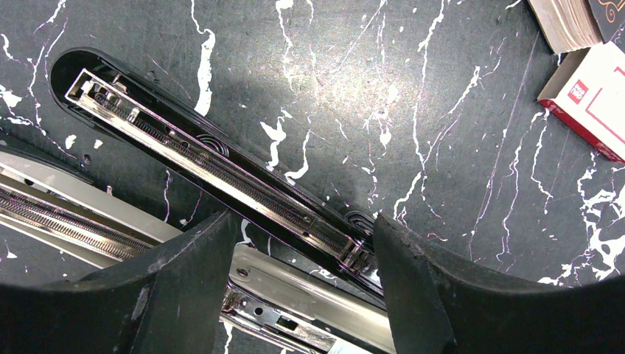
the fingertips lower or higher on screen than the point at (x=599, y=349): higher
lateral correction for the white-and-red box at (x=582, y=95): right
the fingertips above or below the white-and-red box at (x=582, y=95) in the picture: below
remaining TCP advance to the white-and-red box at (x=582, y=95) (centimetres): 5.6
